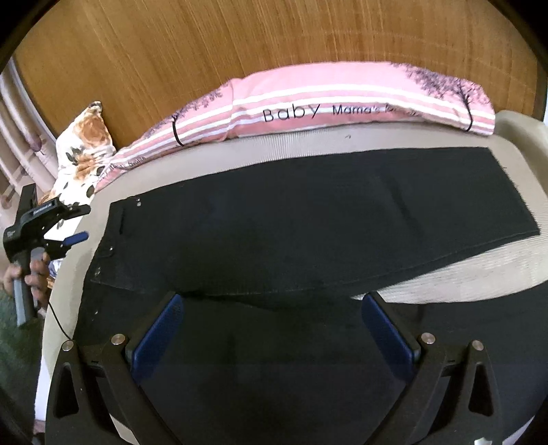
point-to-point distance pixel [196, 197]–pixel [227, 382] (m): 0.250
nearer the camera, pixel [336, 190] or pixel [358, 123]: pixel [336, 190]
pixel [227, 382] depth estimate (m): 0.154
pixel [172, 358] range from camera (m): 0.176
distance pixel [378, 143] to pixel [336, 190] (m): 0.126
